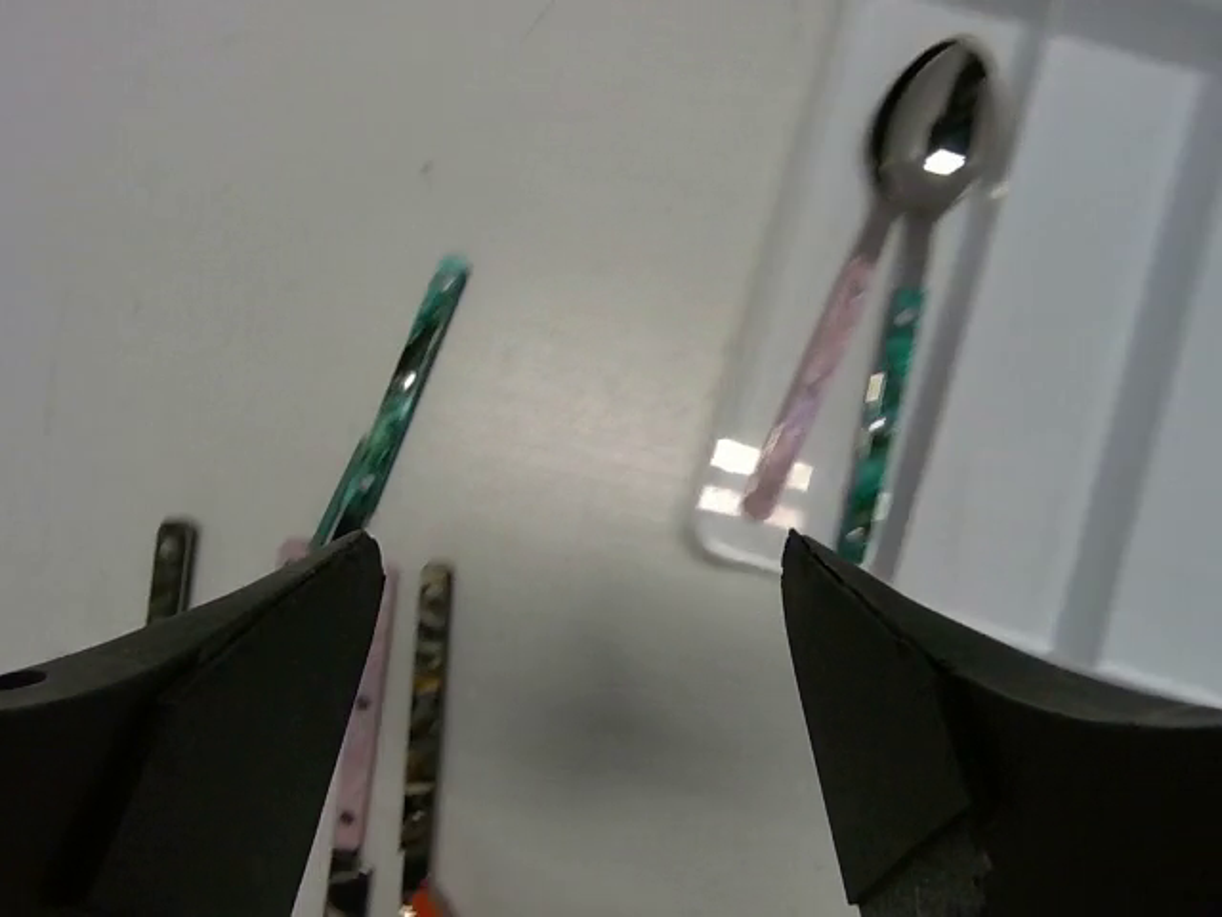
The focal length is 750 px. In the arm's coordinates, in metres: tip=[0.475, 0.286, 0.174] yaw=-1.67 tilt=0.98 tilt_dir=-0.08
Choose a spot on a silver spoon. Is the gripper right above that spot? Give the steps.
Silver spoon: pixel (913, 104)
Spot straight below the gripper: (605, 545)
Gap right in the image ≈ 0.121 m
Gap up in the image ≈ 0.176 m
Image right, in the arm's axes = (cos(yaw), sin(yaw)) = (cos(-1.67), sin(-1.67)) = (-0.099, -0.995)
Image up, in the arm's axes = (-sin(yaw), cos(yaw)) = (0.995, -0.099)
Move = gap right × image right + gap up × image up = 0.121 × (-0.099, -0.995) + 0.176 × (0.995, -0.099) = (0.163, -0.138) m
Goal = tip + move = (0.475, 0.286) + (0.163, -0.138) = (0.638, 0.148) m
Distance to move = √(0.163² + (-0.138)²) = 0.214 m
Lined up (within 0.02 m)? 0.214 ≥ 0.02, so no
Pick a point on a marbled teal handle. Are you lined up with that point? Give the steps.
Marbled teal handle: pixel (892, 362)
Spot straight below the gripper: (605, 545)
Gap right in the image ≈ 0.117 m
Gap up in the image ≈ 0.076 m
Image right, in the arm's axes = (cos(yaw), sin(yaw)) = (cos(-1.67), sin(-1.67)) = (-0.099, -0.995)
Image up, in the arm's axes = (-sin(yaw), cos(yaw)) = (0.995, -0.099)
Move = gap right × image right + gap up × image up = 0.117 × (-0.099, -0.995) + 0.076 × (0.995, -0.099) = (0.064, -0.124) m
Goal = tip + move = (0.475, 0.286) + (0.064, -0.124) = (0.539, 0.162) m
Distance to move = √(0.064² + (-0.124)²) = 0.140 m
Lined up (within 0.02 m)? 0.140 ≥ 0.02, so no
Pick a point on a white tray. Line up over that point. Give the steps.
White tray: pixel (1058, 488)
Spot straight below the gripper: (605, 545)
Gap right in the image ≈ 0.187 m
Gap up in the image ≈ 0.026 m
Image right, in the arm's axes = (cos(yaw), sin(yaw)) = (cos(-1.67), sin(-1.67)) = (-0.099, -0.995)
Image up, in the arm's axes = (-sin(yaw), cos(yaw)) = (0.995, -0.099)
Move = gap right × image right + gap up × image up = 0.187 × (-0.099, -0.995) + 0.026 × (0.995, -0.099) = (0.007, -0.189) m
Goal = tip + move = (0.475, 0.286) + (0.007, -0.189) = (0.482, 0.097) m
Distance to move = √(0.007² + (-0.189)²) = 0.189 m
Already lined up (within 0.02 m)? 0.189 ≥ 0.02, so no
